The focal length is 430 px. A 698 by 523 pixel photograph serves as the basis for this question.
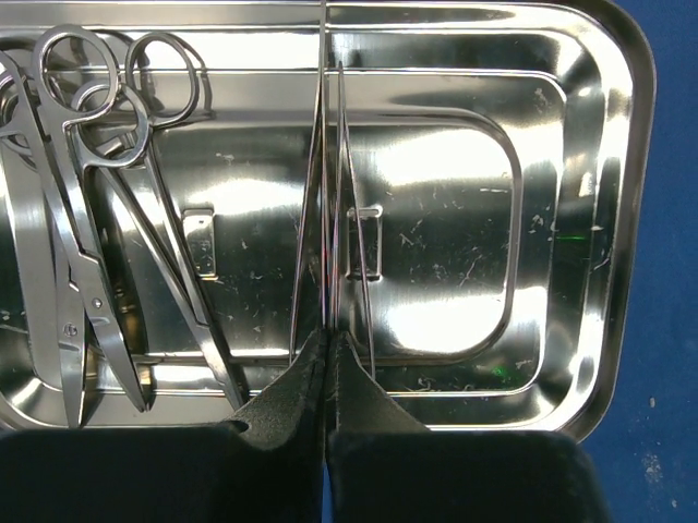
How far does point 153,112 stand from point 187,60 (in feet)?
0.070

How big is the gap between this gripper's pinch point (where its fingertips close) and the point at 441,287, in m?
0.044

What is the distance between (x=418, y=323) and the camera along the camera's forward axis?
6.31 inches

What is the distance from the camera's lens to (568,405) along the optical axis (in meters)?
0.166

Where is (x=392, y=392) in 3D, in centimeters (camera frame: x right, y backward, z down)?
(1.4, -16.6, 5.0)

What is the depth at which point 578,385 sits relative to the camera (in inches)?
6.46

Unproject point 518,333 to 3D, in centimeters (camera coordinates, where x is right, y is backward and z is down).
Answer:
(6.2, -16.1, 2.6)

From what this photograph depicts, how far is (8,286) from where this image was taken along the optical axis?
156 millimetres

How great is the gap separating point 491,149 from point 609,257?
2.33 inches

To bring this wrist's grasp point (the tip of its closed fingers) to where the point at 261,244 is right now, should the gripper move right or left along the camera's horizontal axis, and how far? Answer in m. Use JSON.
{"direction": "left", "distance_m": 0.026}

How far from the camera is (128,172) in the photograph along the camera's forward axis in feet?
0.489

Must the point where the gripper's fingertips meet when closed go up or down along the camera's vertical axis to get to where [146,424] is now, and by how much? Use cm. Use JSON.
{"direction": "down", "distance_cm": 3.9}

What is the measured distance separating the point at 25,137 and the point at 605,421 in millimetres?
242

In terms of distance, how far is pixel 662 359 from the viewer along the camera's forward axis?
0.541 ft

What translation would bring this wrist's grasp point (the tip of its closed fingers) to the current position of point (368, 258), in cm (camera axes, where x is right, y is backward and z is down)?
(1.3, -0.7, -2.7)

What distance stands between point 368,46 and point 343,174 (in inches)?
1.70

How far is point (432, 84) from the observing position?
143 mm

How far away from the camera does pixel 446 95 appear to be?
0.144 meters

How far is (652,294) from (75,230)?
21.4cm

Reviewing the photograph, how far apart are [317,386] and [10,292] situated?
0.137 meters

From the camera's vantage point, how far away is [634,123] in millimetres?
145

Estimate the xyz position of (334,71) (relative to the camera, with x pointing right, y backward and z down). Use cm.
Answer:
(-0.7, -14.3, -6.5)
